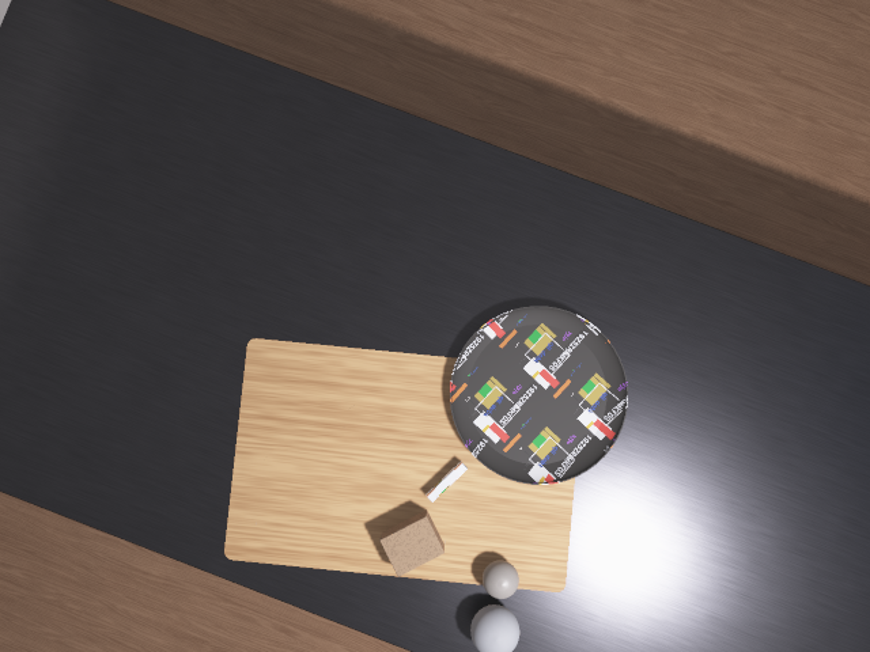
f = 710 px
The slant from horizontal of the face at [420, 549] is 0 deg.
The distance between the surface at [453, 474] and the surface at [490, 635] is 0.212 m.
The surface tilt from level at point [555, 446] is 0 deg.
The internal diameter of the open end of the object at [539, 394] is 0.246 m.
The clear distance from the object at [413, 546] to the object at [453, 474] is 0.016 m.
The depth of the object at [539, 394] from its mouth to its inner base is 0.019 m.
